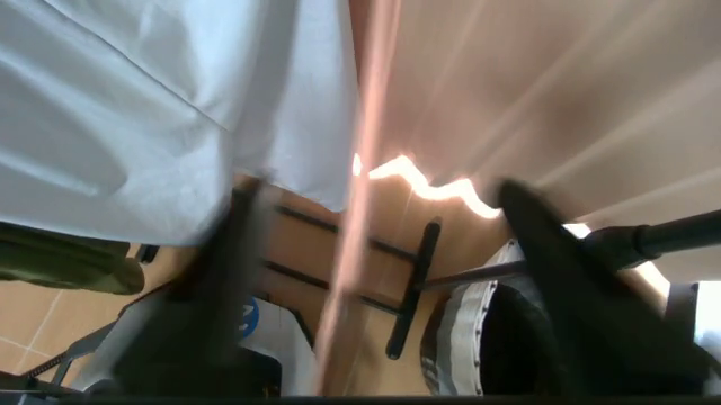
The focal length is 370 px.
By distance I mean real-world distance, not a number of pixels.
Based on this photo, what's the distance between the spot at pixel <305, 122> and the spot at pixel <96, 87>?
0.239 m
Can you tell how far the spot at pixel <283, 127> is from the camera?
0.513 m
Guess how far the spot at pixel <305, 122> is from the lens.
0.495 m
how far between the spot at pixel <283, 127> and the spot at pixel <482, 26>
0.306 m
Which of the spot at pixel <96, 87> and the spot at pixel <172, 218> is the camera farther from?
the spot at pixel <172, 218>
hey which is further back, the spot at pixel <349, 379> or the spot at pixel <482, 26>
the spot at pixel <349, 379>
For this image, determine the depth of the spot at pixel <261, 52>.
0.350 m
